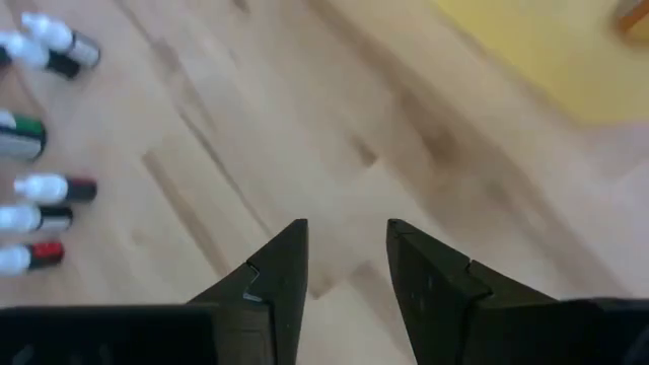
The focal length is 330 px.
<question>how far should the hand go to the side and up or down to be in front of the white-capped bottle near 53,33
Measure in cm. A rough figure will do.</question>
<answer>Move the gripper 19 centimeters left and 7 centimeters up.</answer>
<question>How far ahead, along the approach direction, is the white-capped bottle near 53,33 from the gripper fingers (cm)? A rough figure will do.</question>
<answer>15 centimeters from the fingertips.</answer>
